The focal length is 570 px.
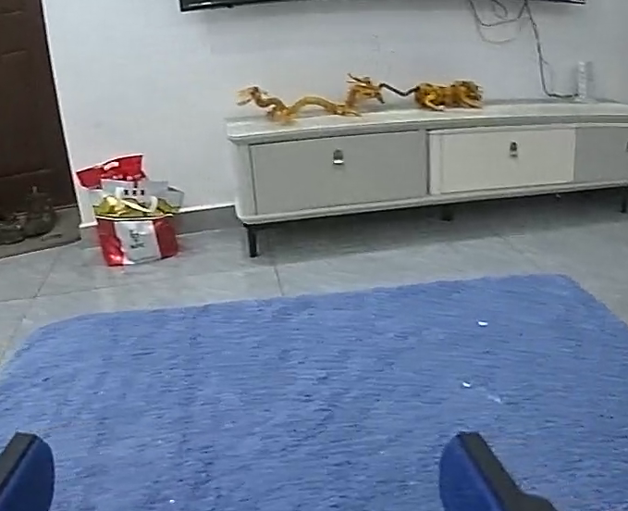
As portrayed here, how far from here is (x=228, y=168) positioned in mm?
2043

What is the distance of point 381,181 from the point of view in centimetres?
186.0

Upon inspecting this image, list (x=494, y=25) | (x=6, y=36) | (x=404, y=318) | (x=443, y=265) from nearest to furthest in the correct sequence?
(x=404, y=318)
(x=443, y=265)
(x=494, y=25)
(x=6, y=36)

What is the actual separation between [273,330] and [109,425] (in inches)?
6.90

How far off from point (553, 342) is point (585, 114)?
180.4 cm

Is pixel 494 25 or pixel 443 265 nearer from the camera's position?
pixel 443 265

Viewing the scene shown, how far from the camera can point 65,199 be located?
2.470m

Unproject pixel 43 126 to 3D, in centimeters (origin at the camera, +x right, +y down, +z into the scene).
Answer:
(-127.2, -63.4, 245.0)

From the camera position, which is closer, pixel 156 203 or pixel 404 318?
pixel 404 318

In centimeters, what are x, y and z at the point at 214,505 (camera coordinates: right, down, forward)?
(-6.0, 15.7, 32.8)

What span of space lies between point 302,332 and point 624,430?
0.289 m

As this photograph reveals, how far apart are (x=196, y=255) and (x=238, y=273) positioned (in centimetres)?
22.6

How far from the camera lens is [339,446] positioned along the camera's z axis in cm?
37.5

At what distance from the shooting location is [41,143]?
2.475 m

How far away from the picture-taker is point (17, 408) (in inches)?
16.60

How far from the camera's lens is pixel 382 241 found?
1935 mm

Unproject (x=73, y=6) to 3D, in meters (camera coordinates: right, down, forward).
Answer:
(-0.819, -0.892, 1.735)

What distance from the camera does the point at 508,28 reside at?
201.5 cm

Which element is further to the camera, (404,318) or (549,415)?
(404,318)

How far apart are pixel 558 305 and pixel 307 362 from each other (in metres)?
0.252

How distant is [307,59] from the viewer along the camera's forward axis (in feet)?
6.360

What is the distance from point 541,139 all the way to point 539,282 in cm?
152.6

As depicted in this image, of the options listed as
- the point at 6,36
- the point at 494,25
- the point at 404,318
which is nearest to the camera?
the point at 404,318
